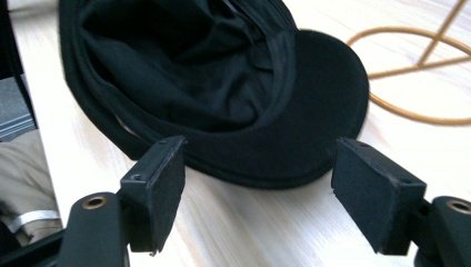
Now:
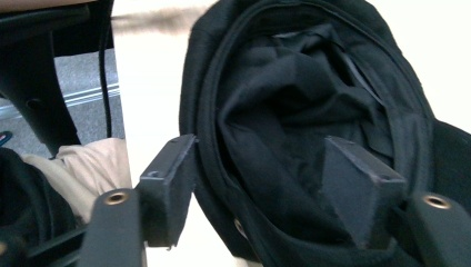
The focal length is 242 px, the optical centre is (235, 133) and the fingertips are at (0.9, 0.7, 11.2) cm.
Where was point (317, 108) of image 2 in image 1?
[203, 40]
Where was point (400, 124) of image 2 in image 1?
[275, 42]
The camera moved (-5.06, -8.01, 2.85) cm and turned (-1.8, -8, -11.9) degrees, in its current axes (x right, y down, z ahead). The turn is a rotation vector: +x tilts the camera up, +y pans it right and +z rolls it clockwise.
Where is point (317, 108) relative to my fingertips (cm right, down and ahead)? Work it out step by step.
In image 1: (203, 40)
Lens distortion: small
With the camera's turn undone = (203, 40) rotated by (1.8, 8, 11.9) degrees = (257, 30)
Shift in y = 30 - 108 = -78 px
Pixels from centre = 30 - 133 = -103 px
Depth = (focal length * move down - pixels from centre * move ahead) / shift = (242 * (-8.01) - (-103) * 2.85) / (-78) = (-1938.42 - (-293.55)) / (-78) = -1644.87 / (-78) = 21.1 cm
Right of the camera = (x - centre x) * depth / focal length = (317 - 235) * 21.1 / 242 = 7.1 cm
Down from the camera = (y - centre y) * depth / focal length = (108 - 133) * 21.1 / 242 = -2.2 cm
From the fingertips = (right, down, depth) - fingertips = (7.1, -2.2, 21.1) - (0.9, 0.7, 11.2) = (6.2, -2.9, 9.9) cm
Between the fingers? no
